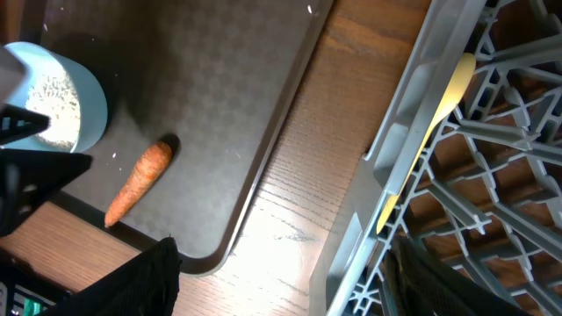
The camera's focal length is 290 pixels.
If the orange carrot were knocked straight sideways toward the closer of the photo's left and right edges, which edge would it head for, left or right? Left
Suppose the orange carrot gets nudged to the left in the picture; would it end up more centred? No
